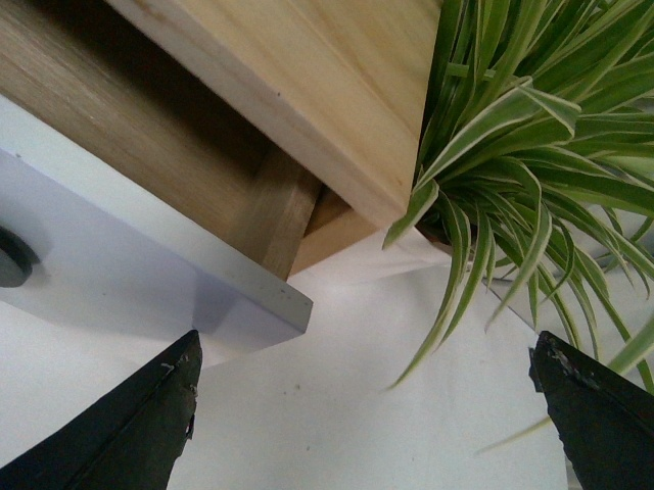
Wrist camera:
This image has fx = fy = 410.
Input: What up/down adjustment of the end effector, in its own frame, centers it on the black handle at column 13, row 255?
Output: 20 mm up
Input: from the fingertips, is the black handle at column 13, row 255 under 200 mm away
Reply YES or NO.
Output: YES
